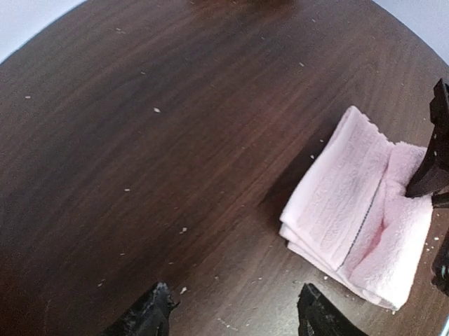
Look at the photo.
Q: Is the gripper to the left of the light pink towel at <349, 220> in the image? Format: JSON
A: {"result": true}
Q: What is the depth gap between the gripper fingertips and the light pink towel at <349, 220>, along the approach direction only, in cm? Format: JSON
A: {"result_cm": 8.6}
